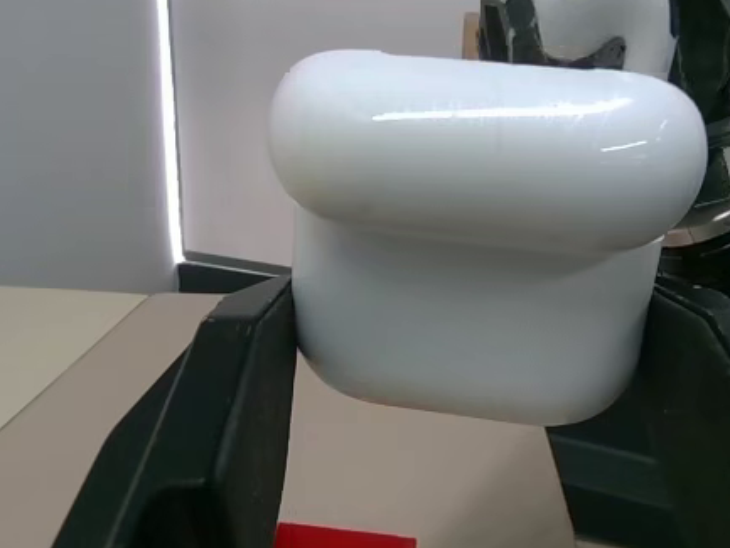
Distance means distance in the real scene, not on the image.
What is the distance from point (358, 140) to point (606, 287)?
0.037m

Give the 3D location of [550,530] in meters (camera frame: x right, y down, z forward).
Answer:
(0.102, 0.142, 0.363)

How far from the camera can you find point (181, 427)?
0.066m

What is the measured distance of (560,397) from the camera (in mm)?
89

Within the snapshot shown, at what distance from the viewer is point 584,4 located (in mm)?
96

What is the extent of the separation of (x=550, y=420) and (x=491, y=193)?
0.037 meters

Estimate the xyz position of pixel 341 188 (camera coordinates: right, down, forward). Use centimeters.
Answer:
(-0.3, -1.0, 7.7)

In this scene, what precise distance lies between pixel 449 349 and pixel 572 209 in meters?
0.027

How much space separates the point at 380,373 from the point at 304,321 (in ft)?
0.044

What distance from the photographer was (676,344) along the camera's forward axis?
3.26 inches

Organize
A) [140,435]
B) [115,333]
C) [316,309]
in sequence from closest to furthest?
[140,435] → [316,309] → [115,333]

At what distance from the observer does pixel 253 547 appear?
7.0cm

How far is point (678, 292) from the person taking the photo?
8.8 cm

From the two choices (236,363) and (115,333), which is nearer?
(236,363)

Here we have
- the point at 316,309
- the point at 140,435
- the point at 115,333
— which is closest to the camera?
the point at 140,435

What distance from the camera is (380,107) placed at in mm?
74

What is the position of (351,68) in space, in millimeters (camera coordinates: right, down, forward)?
(-2, -24, 77)

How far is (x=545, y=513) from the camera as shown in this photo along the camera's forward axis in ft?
1.235

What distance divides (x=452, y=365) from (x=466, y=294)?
0.011 meters

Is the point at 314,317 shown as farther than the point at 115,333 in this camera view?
No

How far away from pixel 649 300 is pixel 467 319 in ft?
0.088

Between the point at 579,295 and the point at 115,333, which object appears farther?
the point at 115,333

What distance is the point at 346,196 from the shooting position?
0.254 feet
